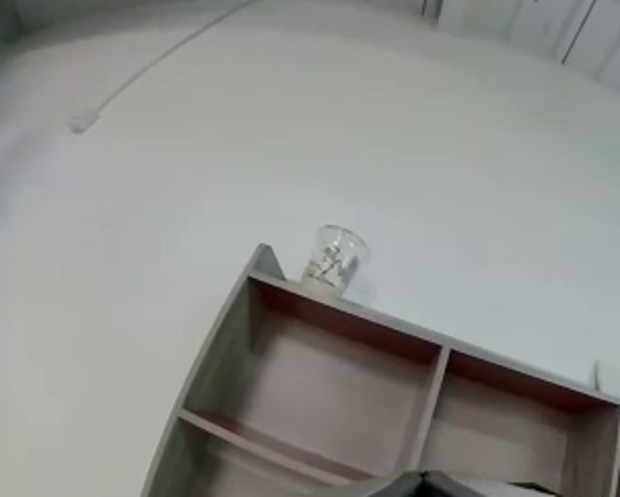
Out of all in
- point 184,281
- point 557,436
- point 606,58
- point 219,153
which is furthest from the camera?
point 606,58

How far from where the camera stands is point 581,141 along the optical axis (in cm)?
77.0

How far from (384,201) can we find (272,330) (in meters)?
0.35

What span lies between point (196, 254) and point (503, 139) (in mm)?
823

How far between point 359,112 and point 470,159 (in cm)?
32.5

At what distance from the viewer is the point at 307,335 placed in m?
0.53

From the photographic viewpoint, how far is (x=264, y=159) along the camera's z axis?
30.63 inches

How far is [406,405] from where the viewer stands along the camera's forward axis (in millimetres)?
437

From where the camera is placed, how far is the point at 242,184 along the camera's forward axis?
0.74 metres

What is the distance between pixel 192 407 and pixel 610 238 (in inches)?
37.92

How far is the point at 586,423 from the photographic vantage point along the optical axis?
323 millimetres

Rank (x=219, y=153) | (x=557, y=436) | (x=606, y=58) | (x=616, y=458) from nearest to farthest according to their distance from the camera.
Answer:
(x=616, y=458) < (x=557, y=436) < (x=219, y=153) < (x=606, y=58)

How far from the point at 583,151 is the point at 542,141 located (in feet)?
0.53

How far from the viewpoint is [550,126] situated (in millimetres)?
806

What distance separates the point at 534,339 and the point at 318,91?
0.87 m

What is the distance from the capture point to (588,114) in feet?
2.84

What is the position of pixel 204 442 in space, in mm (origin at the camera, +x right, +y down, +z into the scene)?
(-185, 289, 448)

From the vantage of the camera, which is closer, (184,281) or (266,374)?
(266,374)

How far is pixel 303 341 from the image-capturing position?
526mm

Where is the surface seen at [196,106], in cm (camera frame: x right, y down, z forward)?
(-34.4, -41.8, 95.6)

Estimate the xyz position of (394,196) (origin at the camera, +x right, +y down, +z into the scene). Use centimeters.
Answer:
(17.6, -11.6, 67.1)

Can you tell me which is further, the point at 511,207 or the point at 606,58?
the point at 606,58

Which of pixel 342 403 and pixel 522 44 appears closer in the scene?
pixel 342 403
